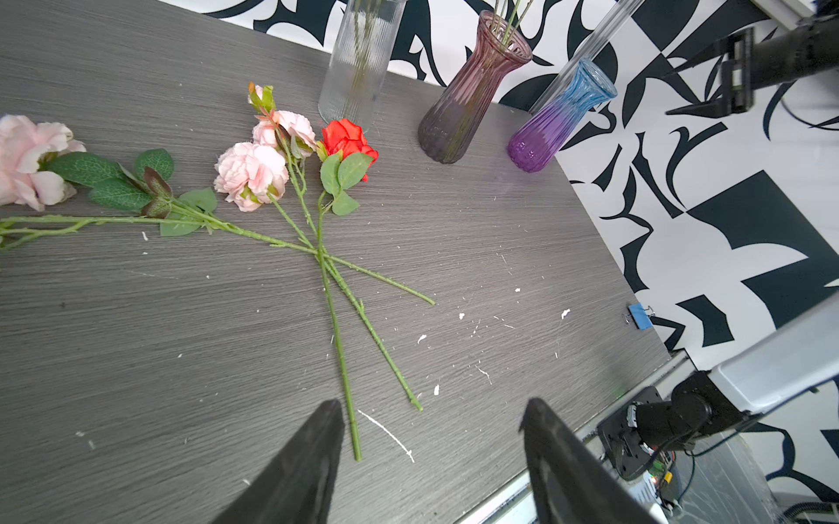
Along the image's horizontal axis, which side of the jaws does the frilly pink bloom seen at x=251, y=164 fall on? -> Left
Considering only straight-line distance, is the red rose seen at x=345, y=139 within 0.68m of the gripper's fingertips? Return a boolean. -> True
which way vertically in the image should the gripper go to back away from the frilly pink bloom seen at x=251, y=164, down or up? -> Down
